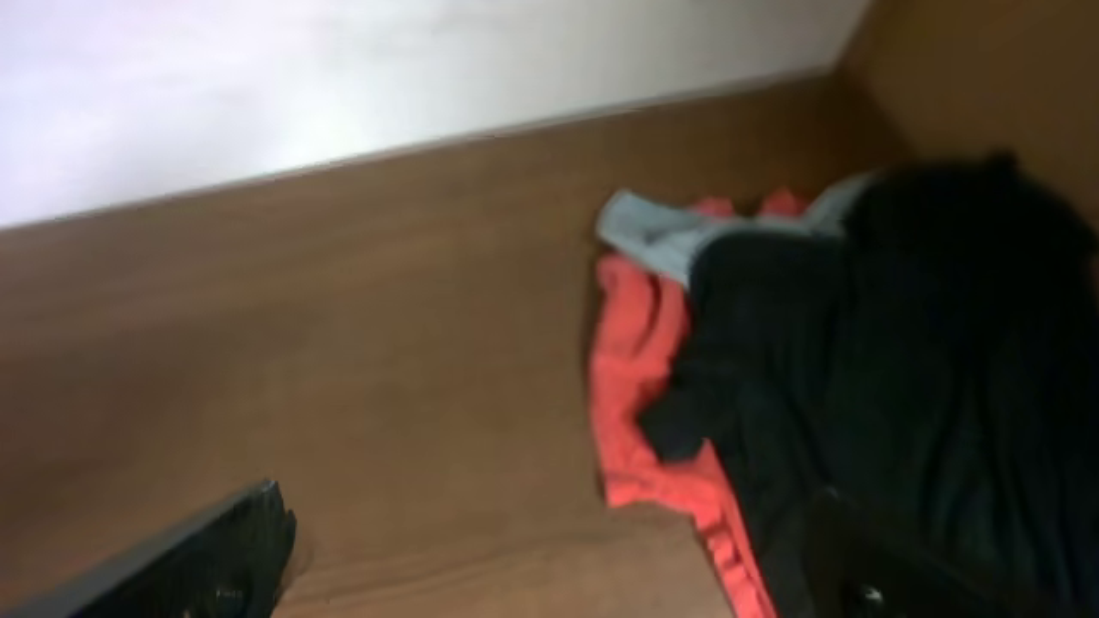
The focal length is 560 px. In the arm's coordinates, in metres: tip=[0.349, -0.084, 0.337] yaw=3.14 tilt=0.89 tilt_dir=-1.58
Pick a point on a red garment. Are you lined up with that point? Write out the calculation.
Red garment: at (643, 320)
Spot straight below the gripper: (543, 566)
Offset right in the picture ≈ 0.083 m
Offset up in the picture ≈ 0.187 m
Picture right, in the arm's axes = (cos(yaw), sin(yaw)) = (cos(3.14), sin(3.14)) = (-1.000, 0.002)
Picture up, in the arm's axes = (-sin(yaw), cos(yaw)) = (-0.002, -1.000)
Move = offset right × picture right + offset up × picture up = 0.083 × (-1.000, 0.002) + 0.187 × (-0.002, -1.000) = (-0.083, -0.187) m
New position = tip + move = (0.349, -0.084) + (-0.083, -0.187) = (0.266, -0.271) m
Length of the move = √((-0.083)² + (-0.187)²) = 0.205 m
Lined up (within 0.02 m)? 0.205 ≥ 0.02, so no
